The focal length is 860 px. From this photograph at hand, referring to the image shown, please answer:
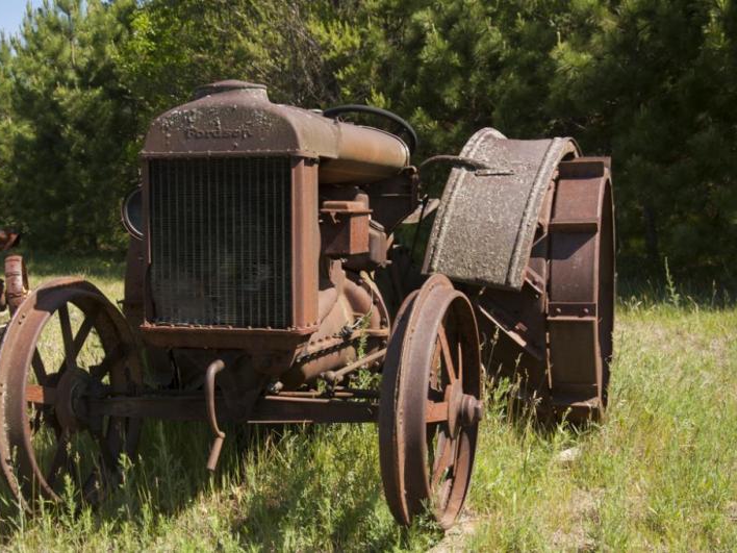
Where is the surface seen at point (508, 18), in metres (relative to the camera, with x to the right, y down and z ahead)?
(1.64, -3.02, 10.05)

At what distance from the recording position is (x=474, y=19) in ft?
32.0

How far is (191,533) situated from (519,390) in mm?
1552

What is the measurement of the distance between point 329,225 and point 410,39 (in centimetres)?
779

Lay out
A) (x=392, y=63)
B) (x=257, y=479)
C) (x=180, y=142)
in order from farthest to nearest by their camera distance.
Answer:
(x=392, y=63)
(x=257, y=479)
(x=180, y=142)

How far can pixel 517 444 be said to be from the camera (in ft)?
12.1

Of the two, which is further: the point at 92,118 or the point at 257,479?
the point at 92,118

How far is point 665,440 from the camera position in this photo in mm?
3813

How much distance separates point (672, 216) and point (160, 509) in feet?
23.1

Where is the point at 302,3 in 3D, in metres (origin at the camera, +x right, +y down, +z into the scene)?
(-0.97, -4.02, 12.67)

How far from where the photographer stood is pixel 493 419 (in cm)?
375

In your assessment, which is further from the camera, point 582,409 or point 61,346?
point 61,346

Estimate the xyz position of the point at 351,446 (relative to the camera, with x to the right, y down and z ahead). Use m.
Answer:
(-0.07, 0.72, 3.64)

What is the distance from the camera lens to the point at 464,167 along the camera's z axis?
3.87 meters

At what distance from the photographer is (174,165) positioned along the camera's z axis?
9.47 ft

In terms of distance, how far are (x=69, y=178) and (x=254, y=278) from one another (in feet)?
50.3

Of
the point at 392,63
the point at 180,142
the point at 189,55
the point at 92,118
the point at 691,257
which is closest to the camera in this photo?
the point at 180,142

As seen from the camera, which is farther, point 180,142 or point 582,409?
point 582,409

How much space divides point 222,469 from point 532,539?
1392mm

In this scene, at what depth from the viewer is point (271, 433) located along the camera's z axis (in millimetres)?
3817

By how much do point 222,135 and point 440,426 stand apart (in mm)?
1274

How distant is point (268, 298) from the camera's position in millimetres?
2876

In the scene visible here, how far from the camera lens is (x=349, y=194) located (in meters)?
3.46
